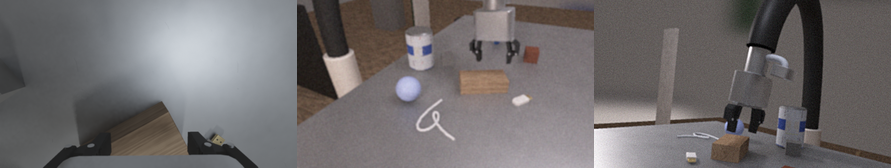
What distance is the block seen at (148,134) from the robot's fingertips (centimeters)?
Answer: 2.7
